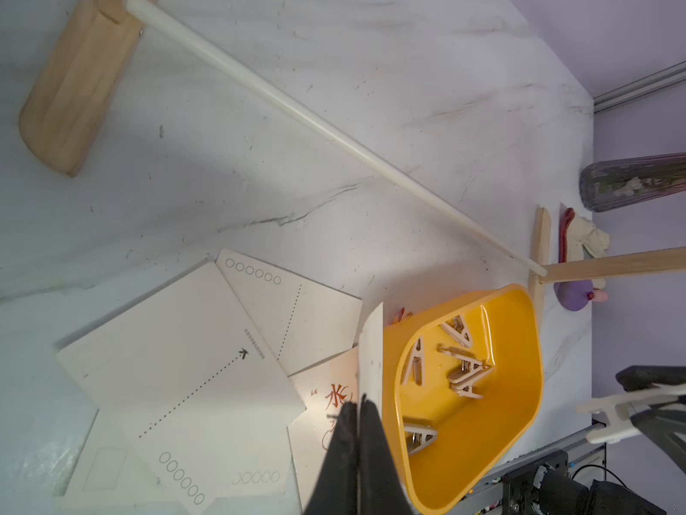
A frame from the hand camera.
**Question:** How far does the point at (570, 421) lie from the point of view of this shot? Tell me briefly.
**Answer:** 53.9 cm from the camera.

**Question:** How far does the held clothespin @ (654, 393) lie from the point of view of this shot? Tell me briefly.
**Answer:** 16.3 cm from the camera.

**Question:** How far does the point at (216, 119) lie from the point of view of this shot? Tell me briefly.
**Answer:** 23.9 cm from the camera.

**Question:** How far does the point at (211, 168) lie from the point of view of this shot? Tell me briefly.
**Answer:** 23.6 cm from the camera.

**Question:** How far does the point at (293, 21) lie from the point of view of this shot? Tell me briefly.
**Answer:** 27.5 cm from the camera.

